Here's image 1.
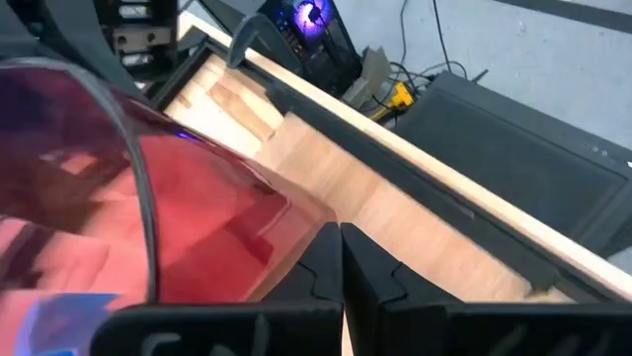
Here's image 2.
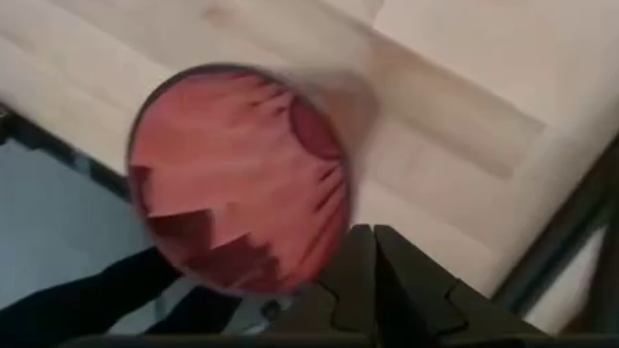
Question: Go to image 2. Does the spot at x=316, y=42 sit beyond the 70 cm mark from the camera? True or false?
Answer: false

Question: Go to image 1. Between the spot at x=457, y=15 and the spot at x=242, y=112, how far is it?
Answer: about 142.9 cm

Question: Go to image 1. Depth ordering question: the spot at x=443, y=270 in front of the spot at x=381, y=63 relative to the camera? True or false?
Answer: true

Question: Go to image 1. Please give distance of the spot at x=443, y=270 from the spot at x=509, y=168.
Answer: about 63.5 cm

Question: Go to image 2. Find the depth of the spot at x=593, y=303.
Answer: about 20.9 cm

